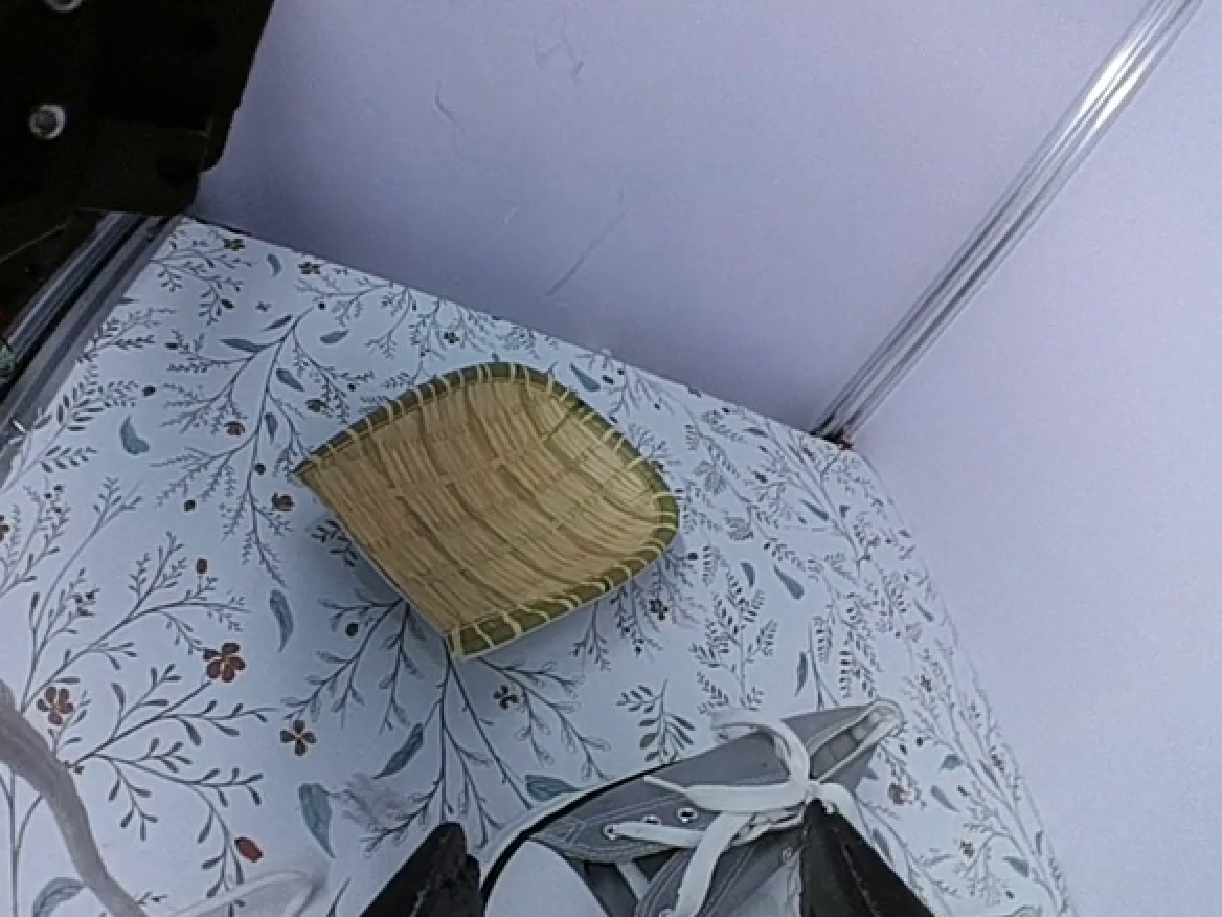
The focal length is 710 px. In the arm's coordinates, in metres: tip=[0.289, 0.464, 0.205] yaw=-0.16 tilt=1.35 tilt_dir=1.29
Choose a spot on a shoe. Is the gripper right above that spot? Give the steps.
Shoe: pixel (601, 888)
Going straight down, the gripper lands: below the picture
Offset right in the picture ~ 0.069 m
Offset up in the picture ~ 0.050 m
Picture right, in the arm's axes = (cos(yaw), sin(yaw)) = (cos(-0.16), sin(-0.16)) = (0.987, -0.159)
Picture up, in the arm's axes = (-sin(yaw), cos(yaw)) = (0.159, 0.987)
Move = offset right * picture right + offset up * picture up = 0.069 * (0.987, -0.159) + 0.050 * (0.159, 0.987) = (0.076, 0.038) m
New position = tip + move = (0.289, 0.464) + (0.076, 0.038) = (0.365, 0.502) m
Length of the move = sqrt(0.076**2 + 0.038**2) = 0.085 m
Lined up (within 0.02 m)? 0.085 >= 0.02, so no
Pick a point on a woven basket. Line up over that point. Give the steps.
Woven basket: pixel (494, 497)
Going straight down, the gripper lands: below the picture
Offset right in the picture ~ 0.010 m
Offset up in the picture ~ 0.275 m
Picture right, in the arm's axes = (cos(yaw), sin(yaw)) = (cos(-0.16), sin(-0.16)) = (0.987, -0.159)
Picture up, in the arm's axes = (-sin(yaw), cos(yaw)) = (0.159, 0.987)
Move = offset right * picture right + offset up * picture up = 0.010 * (0.987, -0.159) + 0.275 * (0.159, 0.987) = (0.054, 0.270) m
New position = tip + move = (0.289, 0.464) + (0.054, 0.270) = (0.343, 0.734) m
Length of the move = sqrt(0.054**2 + 0.270**2) = 0.275 m
Lined up before the move (within 0.02 m)? 0.275 >= 0.02, so no
